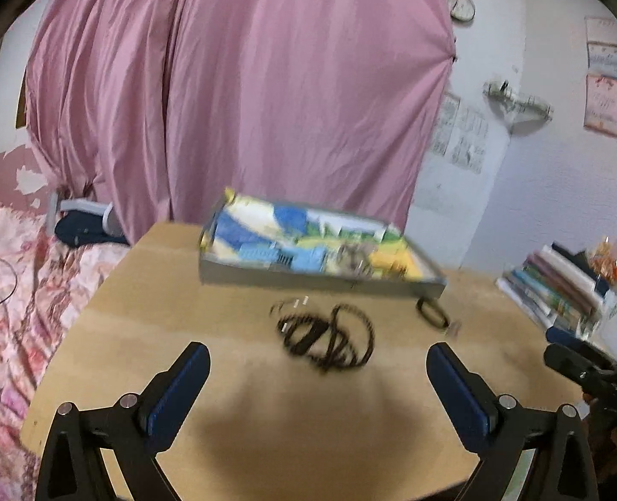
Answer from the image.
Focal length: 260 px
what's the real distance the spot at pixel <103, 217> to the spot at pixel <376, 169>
around 94.4 cm
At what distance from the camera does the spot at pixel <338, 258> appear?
around 38.7 cm
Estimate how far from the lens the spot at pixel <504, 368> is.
around 25.0 cm
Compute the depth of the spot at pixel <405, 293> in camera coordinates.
around 34.6 cm
